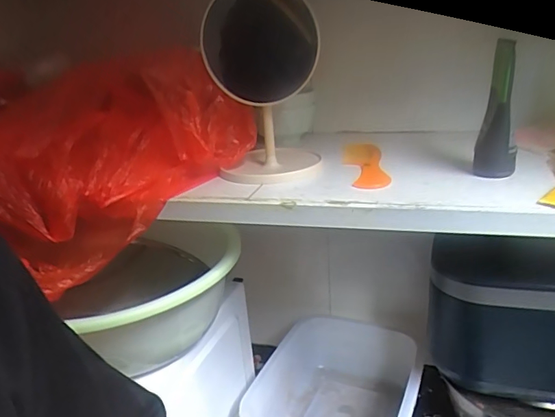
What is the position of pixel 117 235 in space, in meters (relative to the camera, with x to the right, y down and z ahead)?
(-0.186, 0.031, 0.544)

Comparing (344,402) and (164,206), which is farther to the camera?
(344,402)

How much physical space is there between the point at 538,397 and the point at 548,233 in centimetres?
27.1

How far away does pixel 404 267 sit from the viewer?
76.6cm

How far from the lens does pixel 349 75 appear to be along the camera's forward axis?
445 mm

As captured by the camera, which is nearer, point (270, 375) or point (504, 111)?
point (504, 111)

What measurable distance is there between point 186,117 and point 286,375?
0.512 metres

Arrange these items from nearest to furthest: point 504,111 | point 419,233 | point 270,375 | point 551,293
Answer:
1. point 504,111
2. point 419,233
3. point 551,293
4. point 270,375

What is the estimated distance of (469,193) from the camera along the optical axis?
0.422 meters

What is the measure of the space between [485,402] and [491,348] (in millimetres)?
82

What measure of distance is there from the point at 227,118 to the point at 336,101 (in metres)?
0.129

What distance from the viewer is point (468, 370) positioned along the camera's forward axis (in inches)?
23.31

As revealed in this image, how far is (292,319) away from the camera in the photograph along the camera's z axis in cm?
92.3

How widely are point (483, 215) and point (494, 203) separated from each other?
0.019 m

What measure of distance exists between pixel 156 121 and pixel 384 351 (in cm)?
56.2

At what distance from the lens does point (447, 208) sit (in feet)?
1.365

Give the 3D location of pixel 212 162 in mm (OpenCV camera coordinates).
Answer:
(-80, -57, 578)

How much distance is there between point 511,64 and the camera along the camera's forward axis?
1.248 ft

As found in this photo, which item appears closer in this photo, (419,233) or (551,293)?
(419,233)

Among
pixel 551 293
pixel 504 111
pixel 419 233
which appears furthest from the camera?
pixel 551 293

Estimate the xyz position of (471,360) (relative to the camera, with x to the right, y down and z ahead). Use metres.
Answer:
(0.242, 0.189, 0.583)

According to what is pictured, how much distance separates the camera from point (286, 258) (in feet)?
2.665

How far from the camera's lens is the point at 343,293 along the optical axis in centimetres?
84.7
